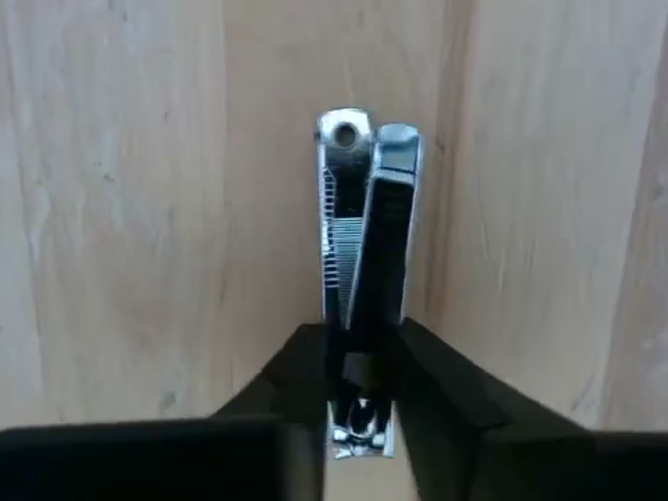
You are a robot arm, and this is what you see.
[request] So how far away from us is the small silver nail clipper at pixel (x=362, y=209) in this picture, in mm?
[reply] Maybe 97 mm.
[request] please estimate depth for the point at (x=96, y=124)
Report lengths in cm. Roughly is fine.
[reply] Maybe 9 cm.
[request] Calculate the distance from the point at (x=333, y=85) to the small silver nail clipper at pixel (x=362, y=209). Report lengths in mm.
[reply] Roughly 27 mm.
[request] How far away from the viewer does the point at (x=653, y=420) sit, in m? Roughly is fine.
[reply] About 0.11 m.
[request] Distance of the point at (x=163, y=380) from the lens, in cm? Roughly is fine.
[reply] About 11 cm.
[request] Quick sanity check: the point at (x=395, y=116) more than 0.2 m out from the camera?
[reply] No
